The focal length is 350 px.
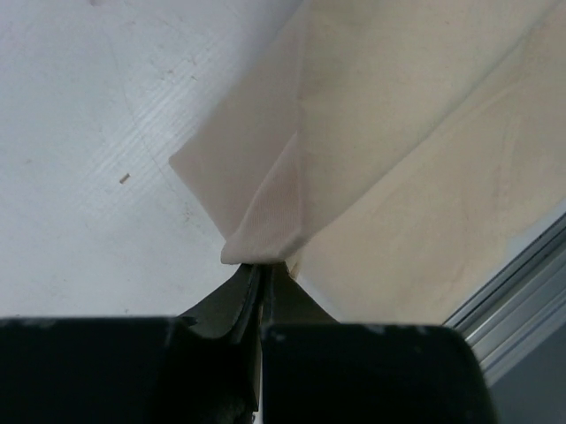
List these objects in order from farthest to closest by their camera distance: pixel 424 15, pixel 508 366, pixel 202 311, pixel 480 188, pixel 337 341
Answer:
pixel 508 366
pixel 480 188
pixel 424 15
pixel 202 311
pixel 337 341

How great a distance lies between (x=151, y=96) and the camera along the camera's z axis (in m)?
0.261

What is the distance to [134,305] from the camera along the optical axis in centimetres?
31.3

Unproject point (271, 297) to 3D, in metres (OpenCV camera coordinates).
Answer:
(-0.003, 0.021, 0.091)

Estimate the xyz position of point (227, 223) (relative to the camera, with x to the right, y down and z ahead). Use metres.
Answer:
(-0.045, 0.007, 0.297)

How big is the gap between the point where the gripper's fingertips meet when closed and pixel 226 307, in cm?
6.7

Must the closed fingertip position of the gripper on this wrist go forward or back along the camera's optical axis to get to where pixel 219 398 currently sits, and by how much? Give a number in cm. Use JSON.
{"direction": "back", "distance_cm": 9.4}

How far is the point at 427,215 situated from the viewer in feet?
0.941

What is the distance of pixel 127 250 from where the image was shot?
0.296 m

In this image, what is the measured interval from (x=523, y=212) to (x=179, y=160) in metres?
0.292

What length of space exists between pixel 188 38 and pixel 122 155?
0.333 ft

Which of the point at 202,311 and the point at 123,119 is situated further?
the point at 123,119

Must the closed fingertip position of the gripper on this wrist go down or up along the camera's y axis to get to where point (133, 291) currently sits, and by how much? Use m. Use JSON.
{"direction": "down", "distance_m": 0.050}

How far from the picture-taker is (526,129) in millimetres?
277

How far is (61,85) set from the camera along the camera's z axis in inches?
9.79

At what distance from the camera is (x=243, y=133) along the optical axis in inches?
10.82

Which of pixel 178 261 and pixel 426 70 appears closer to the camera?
pixel 426 70

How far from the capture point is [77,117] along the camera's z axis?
257 mm

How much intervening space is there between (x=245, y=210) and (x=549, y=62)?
26.3 cm

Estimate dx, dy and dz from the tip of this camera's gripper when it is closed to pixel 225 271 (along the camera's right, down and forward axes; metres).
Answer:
(-0.046, 0.034, 0.168)

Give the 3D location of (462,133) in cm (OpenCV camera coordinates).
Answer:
(14.5, -6.6, 27.5)

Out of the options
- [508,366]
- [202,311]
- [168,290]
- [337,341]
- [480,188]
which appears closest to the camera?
[337,341]

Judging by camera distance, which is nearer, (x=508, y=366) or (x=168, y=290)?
(x=168, y=290)

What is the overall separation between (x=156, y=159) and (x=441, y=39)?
230 mm

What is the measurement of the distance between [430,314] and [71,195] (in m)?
0.319

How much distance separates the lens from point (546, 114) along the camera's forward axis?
0.275 metres

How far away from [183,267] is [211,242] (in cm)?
3.4
